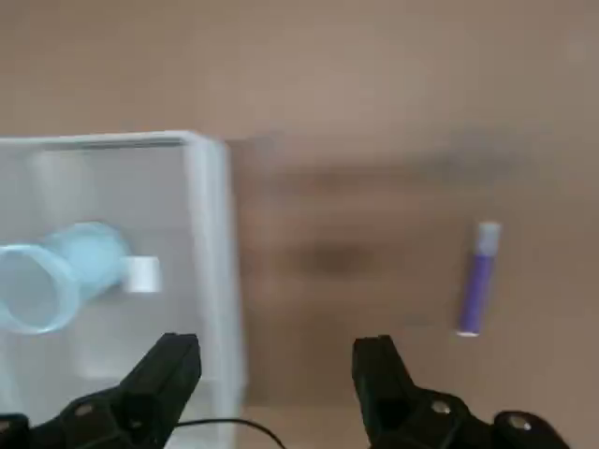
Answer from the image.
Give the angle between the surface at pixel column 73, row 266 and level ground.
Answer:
85°
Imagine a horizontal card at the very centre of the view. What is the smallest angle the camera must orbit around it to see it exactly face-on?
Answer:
15°
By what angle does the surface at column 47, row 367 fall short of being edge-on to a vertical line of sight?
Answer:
3°
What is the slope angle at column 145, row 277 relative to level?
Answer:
0°
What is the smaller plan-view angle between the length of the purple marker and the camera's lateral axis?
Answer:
86°
